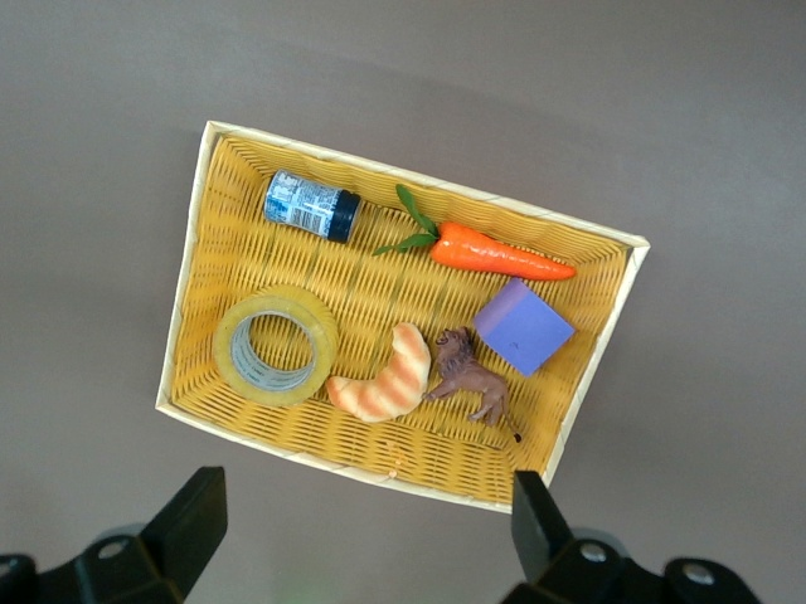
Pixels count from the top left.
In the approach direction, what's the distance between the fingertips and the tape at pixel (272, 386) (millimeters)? 309 mm.
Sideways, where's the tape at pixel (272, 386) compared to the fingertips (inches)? 4.6 in left.
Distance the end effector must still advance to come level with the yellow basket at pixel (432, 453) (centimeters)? 32.8 cm.
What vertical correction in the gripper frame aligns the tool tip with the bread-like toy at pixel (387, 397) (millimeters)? 69 mm down.
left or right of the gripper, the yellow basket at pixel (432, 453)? Right.
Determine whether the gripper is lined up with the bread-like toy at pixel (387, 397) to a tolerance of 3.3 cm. No.
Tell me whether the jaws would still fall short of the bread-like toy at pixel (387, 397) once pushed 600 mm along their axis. No.
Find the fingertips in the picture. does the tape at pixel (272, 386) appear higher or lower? Higher.
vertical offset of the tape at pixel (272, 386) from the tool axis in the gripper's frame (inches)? 2.3 in down.
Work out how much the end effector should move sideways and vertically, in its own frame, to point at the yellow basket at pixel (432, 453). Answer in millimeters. 41 mm right, then 134 mm down.
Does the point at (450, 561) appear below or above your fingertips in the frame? Below.
